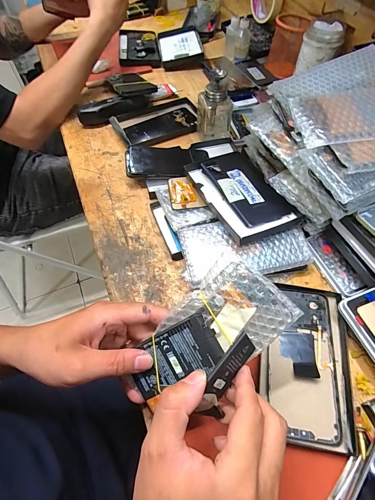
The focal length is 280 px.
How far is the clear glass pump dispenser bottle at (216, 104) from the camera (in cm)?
51.4
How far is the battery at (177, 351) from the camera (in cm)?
26.3
